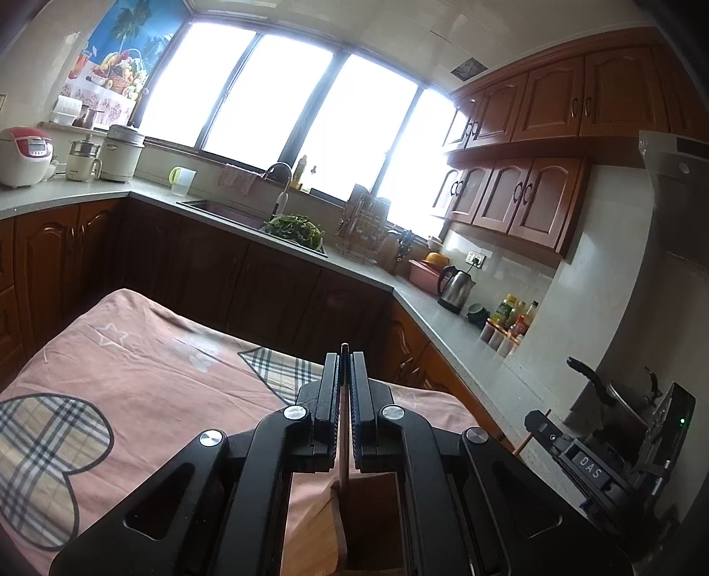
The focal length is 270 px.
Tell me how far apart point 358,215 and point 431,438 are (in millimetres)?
1574

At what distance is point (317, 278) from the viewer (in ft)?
4.128

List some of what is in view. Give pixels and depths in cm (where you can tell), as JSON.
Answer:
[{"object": "pan", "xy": [616, 398]}, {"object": "rice cooker", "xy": [25, 155]}, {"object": "pink cloth", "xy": [146, 382], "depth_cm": 28.3}, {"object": "kettle", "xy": [454, 286], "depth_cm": 140.6}, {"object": "wooden utensil box", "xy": [370, 522]}, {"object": "thin wooden chopstick", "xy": [343, 447]}]

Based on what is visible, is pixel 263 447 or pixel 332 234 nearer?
pixel 263 447

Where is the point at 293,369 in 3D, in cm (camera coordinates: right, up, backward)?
(-8.6, -14.2, -47.6)

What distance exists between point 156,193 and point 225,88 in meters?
1.042

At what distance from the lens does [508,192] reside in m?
1.077

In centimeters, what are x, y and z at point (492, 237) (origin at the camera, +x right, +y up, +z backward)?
(82.9, 29.0, -131.2)

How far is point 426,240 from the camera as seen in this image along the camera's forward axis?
2005mm

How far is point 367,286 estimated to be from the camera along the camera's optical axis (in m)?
1.296

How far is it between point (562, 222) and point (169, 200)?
67.05 inches

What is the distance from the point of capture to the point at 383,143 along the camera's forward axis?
5.932ft

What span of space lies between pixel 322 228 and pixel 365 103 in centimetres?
104.5

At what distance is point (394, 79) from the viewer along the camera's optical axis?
5.356 ft

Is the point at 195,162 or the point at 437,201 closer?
the point at 195,162

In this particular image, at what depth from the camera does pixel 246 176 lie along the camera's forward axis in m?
1.541

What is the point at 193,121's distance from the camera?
4.996 feet

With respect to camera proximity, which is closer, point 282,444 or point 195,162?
point 282,444
